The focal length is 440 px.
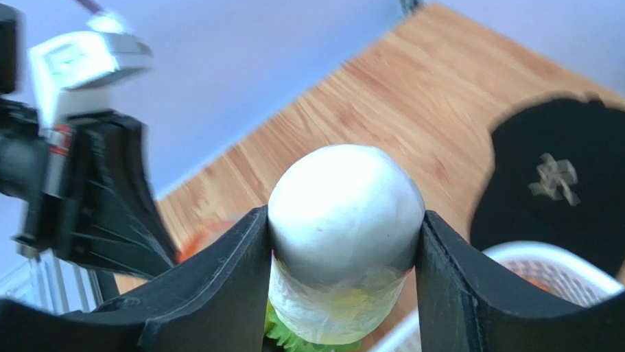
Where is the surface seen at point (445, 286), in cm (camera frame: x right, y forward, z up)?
(2.8, 9.2, -2.3)

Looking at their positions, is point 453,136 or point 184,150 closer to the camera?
point 453,136

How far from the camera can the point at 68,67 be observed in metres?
0.271

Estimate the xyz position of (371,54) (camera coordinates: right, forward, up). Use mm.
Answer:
(104, 765, 212)

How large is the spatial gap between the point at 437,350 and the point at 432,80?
0.633 metres

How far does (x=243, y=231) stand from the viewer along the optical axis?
12.5 cm

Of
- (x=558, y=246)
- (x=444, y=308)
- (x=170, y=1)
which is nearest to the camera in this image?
(x=444, y=308)

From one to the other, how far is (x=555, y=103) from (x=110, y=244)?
0.453 meters

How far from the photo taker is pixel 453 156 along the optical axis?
0.589 meters

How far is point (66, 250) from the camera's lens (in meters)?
0.310

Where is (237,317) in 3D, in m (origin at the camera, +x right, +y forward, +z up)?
(-0.016, 0.097, -0.031)

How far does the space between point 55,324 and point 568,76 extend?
27.10 inches

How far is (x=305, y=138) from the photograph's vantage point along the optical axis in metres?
0.706

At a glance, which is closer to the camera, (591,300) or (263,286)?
(263,286)

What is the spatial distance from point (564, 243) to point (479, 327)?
455 mm

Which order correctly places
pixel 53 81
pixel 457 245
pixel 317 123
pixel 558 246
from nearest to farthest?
pixel 457 245 < pixel 53 81 < pixel 558 246 < pixel 317 123

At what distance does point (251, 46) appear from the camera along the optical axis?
730mm

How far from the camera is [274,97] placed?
2.648 ft

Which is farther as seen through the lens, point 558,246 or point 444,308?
point 558,246

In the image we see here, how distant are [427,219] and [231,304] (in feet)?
0.217

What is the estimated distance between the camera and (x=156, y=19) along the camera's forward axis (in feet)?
2.085

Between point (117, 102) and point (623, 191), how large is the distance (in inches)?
26.21

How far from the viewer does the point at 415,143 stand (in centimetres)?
62.5
